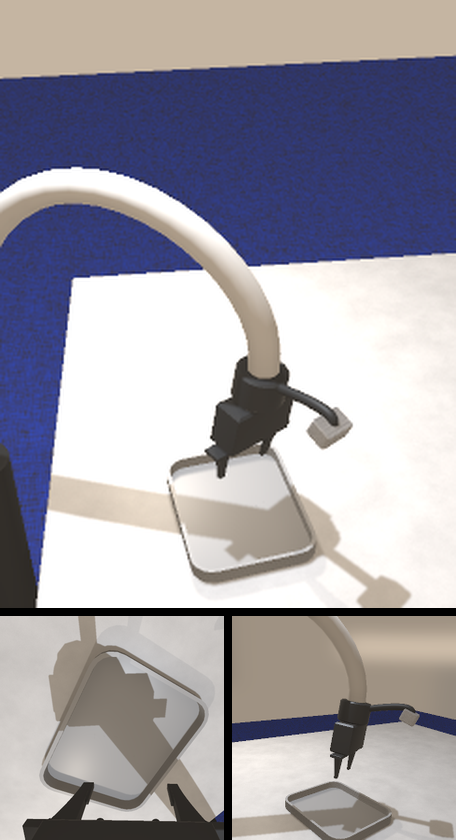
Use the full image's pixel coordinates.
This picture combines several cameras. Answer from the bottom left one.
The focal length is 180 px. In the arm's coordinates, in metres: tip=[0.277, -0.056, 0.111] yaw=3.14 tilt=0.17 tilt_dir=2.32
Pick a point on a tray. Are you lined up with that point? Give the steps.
Tray: pixel (122, 733)
Spot straight below the gripper: (125, 732)
Error right in the picture ≈ -0.004 m
Error up in the picture ≈ 0.000 m
Picture right, in the arm's axes = (cos(yaw), sin(yaw)) = (cos(3.14), sin(3.14)) = (-1.000, 0.002)
Picture up, in the arm's axes = (-sin(yaw), cos(yaw)) = (-0.002, -1.000)
Move = error right * picture right + error up * picture up = -0.004 * (-1.000, 0.002) + 0.000 * (-0.002, -1.000) = (0.004, 0.000) m
Target = tip + move = (0.277, -0.056) + (0.004, 0.000) = (0.281, -0.056) m
Length of the move = sqrt(0.004^2 + 0.000^2) = 0.004 m
Lined up (within 0.02 m)? 0.004 < 0.02, so yes
